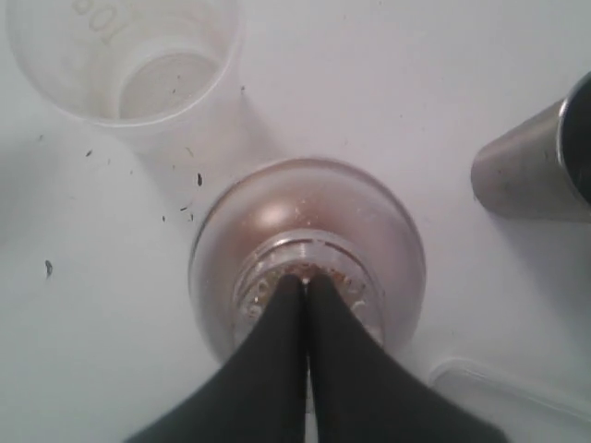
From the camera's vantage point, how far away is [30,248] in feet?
1.029

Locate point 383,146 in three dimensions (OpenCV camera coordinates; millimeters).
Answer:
(68, -41, 342)

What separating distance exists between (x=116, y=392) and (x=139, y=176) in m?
0.147

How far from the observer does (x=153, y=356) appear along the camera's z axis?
12.17 inches

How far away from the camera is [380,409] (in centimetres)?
6.2

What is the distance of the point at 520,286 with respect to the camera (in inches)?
13.11

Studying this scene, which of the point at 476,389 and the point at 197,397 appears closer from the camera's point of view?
the point at 197,397

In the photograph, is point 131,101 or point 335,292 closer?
point 335,292

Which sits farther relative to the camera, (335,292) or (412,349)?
(412,349)

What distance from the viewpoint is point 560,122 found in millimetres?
234

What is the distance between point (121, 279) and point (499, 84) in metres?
0.318

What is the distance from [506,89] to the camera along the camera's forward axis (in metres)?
0.357

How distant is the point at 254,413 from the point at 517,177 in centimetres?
25.8

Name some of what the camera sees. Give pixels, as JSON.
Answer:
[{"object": "clear domed plastic cap", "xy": [369, 231]}]

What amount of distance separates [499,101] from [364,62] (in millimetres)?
109

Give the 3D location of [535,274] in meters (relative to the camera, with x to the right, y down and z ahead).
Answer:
(0.177, 0.055, 0.335)

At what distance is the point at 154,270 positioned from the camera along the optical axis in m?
0.317

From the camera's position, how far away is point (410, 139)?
1.129ft
